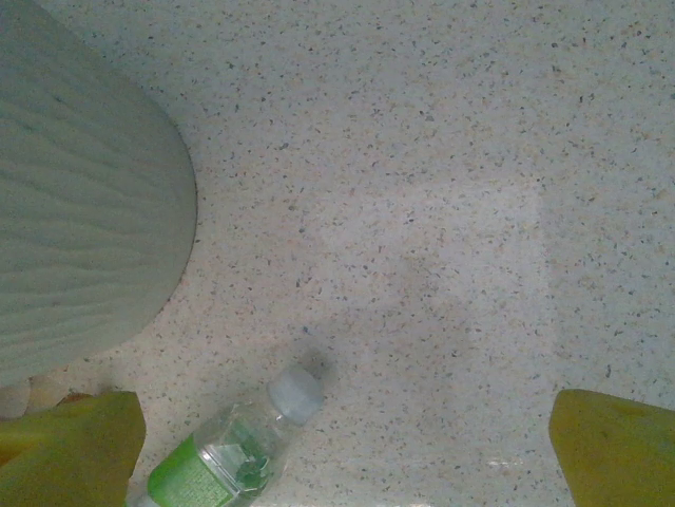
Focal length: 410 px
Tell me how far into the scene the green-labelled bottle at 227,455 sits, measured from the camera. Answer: about 23.1 centimetres
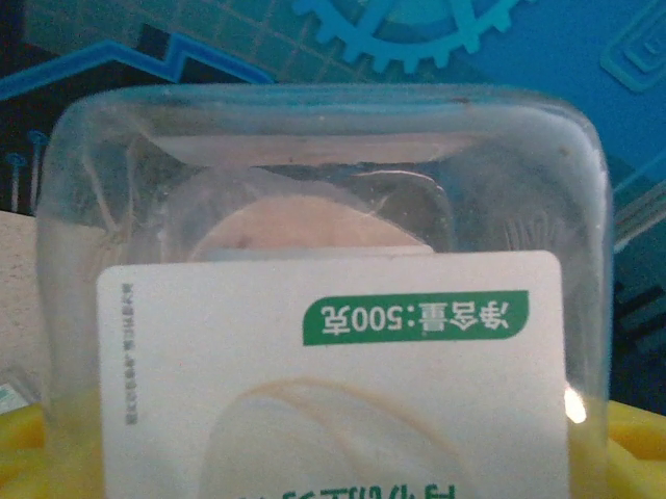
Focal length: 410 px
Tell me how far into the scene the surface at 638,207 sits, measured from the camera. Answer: about 70.0 centimetres
